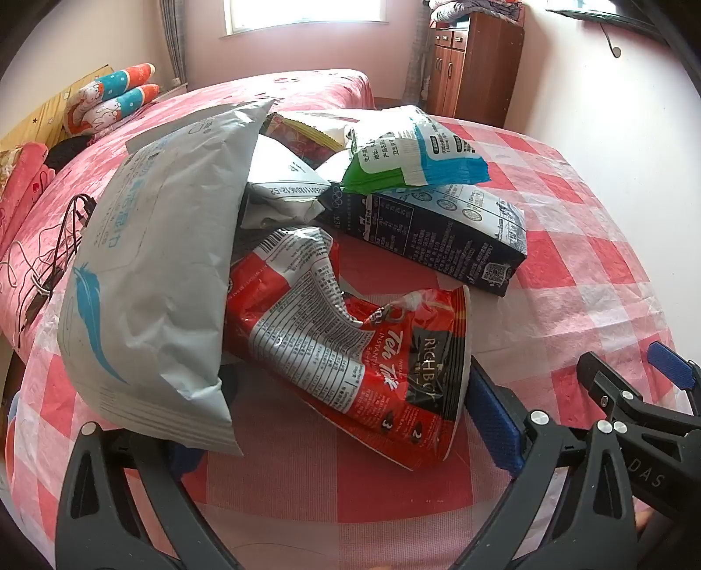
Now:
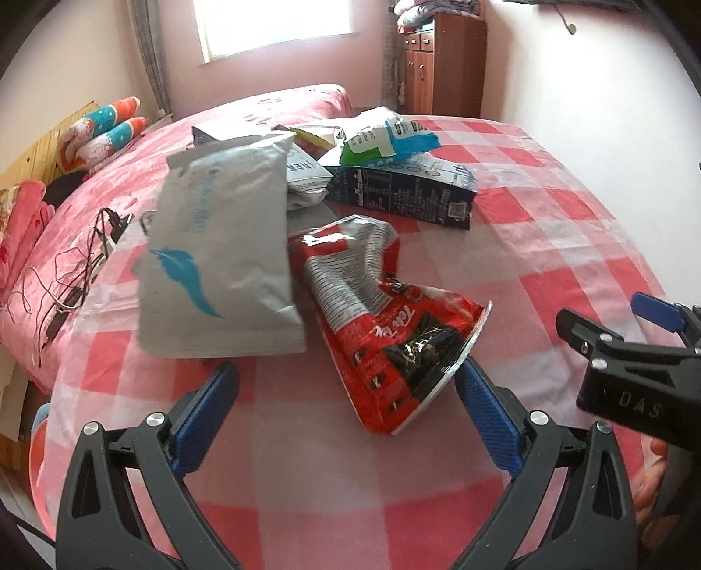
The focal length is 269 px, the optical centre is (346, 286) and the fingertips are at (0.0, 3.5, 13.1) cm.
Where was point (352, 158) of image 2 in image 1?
[362, 179]
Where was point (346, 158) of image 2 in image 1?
[353, 176]
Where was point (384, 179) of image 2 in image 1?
[403, 213]
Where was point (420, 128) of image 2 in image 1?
[465, 147]
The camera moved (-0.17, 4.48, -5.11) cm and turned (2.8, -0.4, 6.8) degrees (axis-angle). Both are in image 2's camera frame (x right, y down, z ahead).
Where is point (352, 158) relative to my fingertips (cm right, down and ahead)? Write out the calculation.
In image 1: (362, 179)
Lens distortion: too large to triangulate
Depth by eye ≈ 17.2 cm
Right of the camera ≈ 0.4 cm
Down from the camera ≈ -8.9 cm
Offset = (right, down, depth) - fingertips = (0.4, -8.9, 17.2) - (0.0, 3.5, 13.1) = (0.4, -12.4, 4.1) cm
Would the fingertips close on that exact spot? no
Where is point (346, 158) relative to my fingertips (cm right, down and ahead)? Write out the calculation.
In image 1: (353, 176)
Lens distortion: too large to triangulate
Depth by eye ≈ 17.3 cm
Right of the camera ≈ 0.0 cm
Down from the camera ≈ -8.9 cm
Offset = (right, down, depth) - fingertips = (0.0, -8.9, 17.3) - (0.0, 3.5, 13.1) = (0.0, -12.4, 4.2) cm
Would the fingertips close on that exact spot? no
